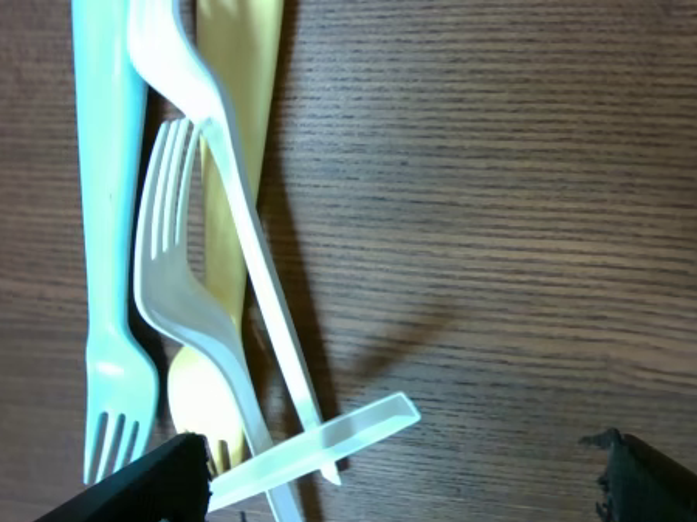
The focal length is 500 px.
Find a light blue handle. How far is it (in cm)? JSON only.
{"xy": [110, 90], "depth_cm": 13.1}
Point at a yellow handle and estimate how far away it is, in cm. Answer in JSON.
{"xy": [239, 24], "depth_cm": 12.1}
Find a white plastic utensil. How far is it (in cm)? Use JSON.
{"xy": [332, 442], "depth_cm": 12.6}
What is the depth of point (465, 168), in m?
0.13
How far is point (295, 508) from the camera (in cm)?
16.3
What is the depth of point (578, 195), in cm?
12.4
